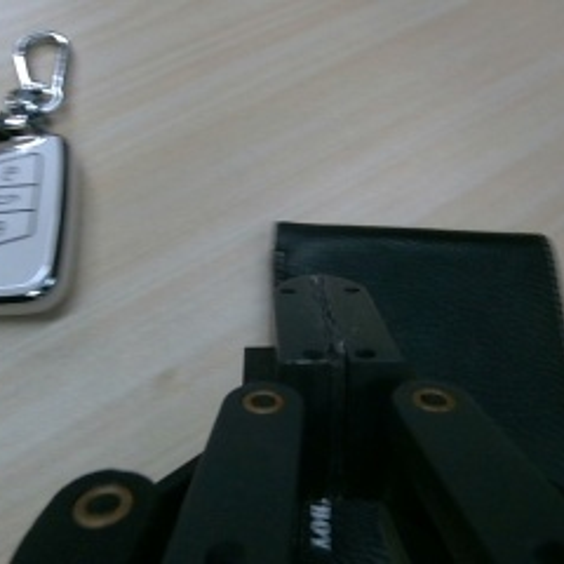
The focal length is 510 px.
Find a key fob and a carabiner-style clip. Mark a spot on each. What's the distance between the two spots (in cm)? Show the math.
Key fob: at (5, 264), depth ~ 16.2 cm
Carabiner-style clip: at (38, 97), depth ~ 20.2 cm
Gap in the image plane ~ 6.9 cm
Depth gap = 20.2 - 16.2 = 4.0 cm
Distance = sqrt(gap in the image plane**2 + depth gap**2) = sqrt(6.9**2 + 4.0**2) = 8.0 cm
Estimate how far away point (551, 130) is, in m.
0.205
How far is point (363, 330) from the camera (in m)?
0.088
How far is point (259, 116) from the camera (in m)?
0.203
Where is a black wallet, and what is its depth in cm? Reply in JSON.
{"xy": [464, 287], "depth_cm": 16.9}
